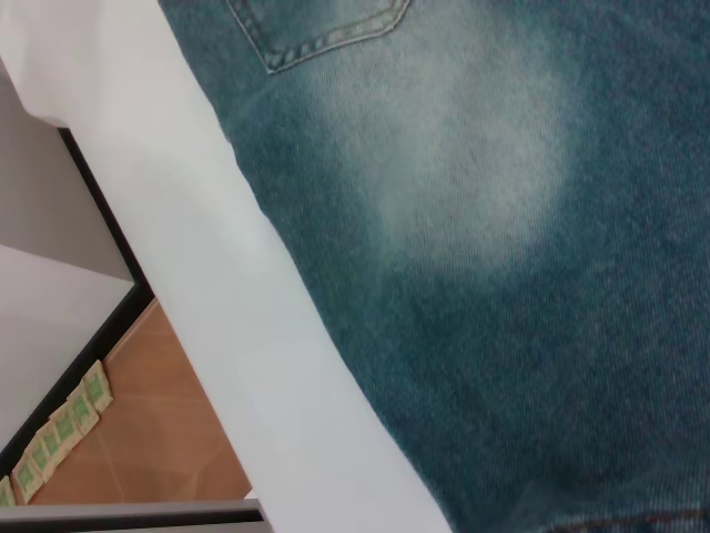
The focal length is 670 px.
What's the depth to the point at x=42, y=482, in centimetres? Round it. 152 cm.
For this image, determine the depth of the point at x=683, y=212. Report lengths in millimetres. The depth is 206 mm.
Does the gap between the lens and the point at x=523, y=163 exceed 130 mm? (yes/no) Yes.
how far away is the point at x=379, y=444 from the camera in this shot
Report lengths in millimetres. Looks like 243 mm.
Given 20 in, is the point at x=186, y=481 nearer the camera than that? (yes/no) No.
